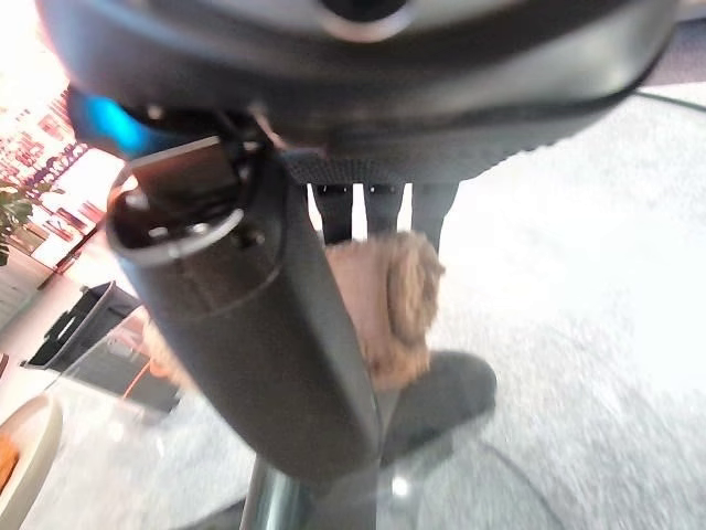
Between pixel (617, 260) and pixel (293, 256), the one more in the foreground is pixel (293, 256).
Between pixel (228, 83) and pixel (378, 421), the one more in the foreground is pixel (228, 83).
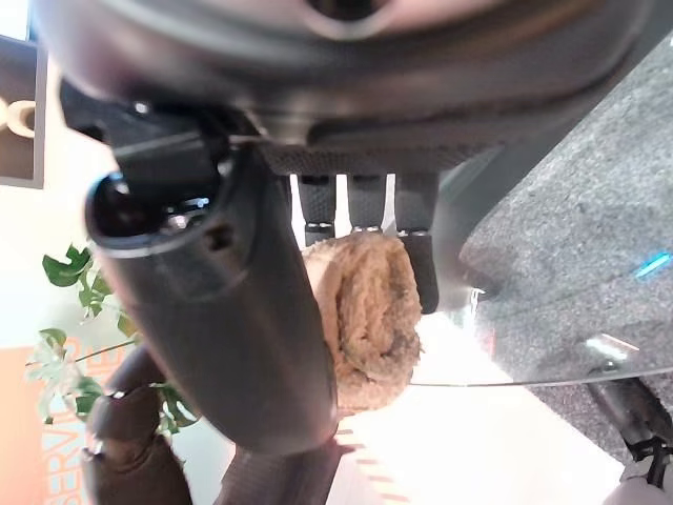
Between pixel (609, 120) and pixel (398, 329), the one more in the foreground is pixel (398, 329).
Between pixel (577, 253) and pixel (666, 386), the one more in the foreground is pixel (666, 386).
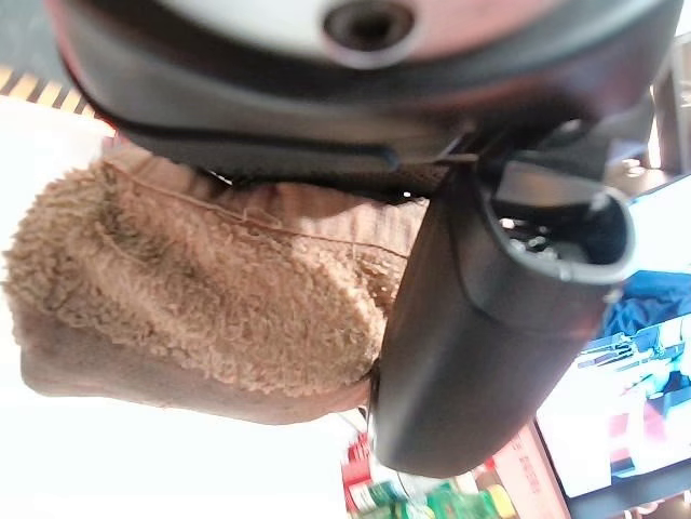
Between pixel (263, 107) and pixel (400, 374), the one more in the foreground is pixel (263, 107).
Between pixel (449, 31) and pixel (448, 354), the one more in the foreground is pixel (449, 31).
